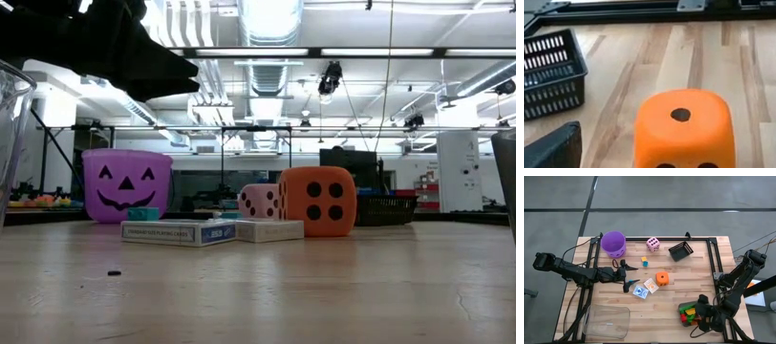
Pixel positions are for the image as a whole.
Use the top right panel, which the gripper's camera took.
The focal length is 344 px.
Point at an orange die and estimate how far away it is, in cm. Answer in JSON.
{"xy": [683, 145], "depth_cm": 26.0}
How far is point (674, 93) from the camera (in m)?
0.314
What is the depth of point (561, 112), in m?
0.441
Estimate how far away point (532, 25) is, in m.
0.663
